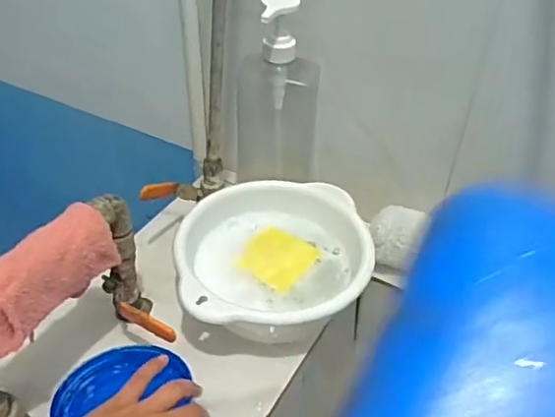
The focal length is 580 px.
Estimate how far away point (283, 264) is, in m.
0.64
